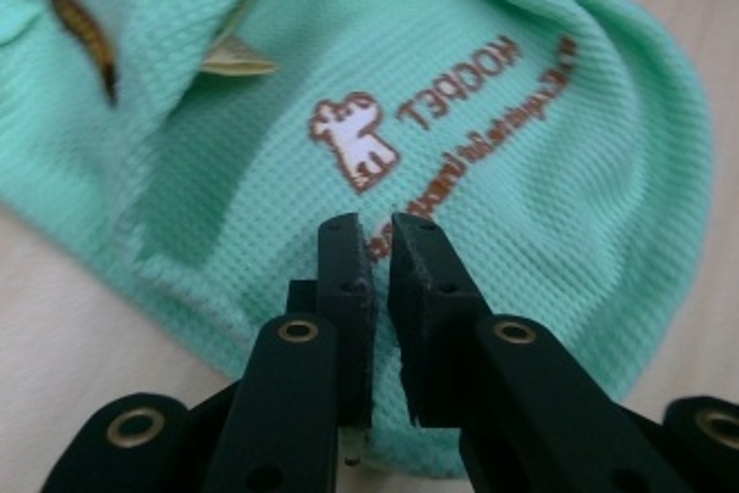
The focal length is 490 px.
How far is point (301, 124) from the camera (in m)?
0.104
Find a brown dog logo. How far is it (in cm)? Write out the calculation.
Location: (345, 122)
Opposite edges: (327, 99), (387, 172)
Size in the image = √((387 - 327)² + (172 - 99)²) = 94 px
Real size ≈ 2.1 cm
Depth = focal length × real size / size in the image = 490 × 2.1 / 94 = 10.9 cm
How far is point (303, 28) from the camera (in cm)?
11.7
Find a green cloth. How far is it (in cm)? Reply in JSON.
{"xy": [480, 99], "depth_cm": 11.6}
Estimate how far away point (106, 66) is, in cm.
9.7
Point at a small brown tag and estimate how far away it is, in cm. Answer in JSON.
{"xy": [77, 21], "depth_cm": 9.9}
